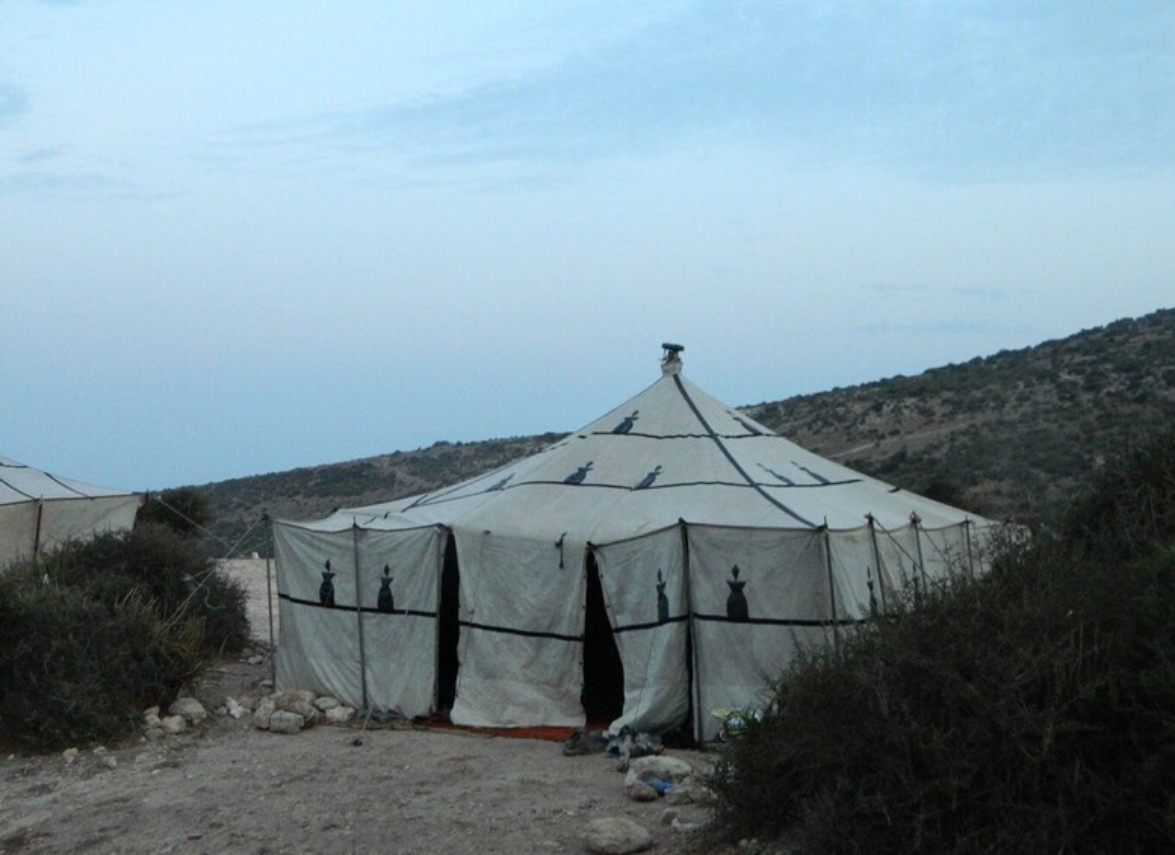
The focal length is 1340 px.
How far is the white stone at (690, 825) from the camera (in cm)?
759.2
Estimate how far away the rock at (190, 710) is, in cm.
1215.6
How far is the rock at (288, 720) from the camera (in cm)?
1177.3
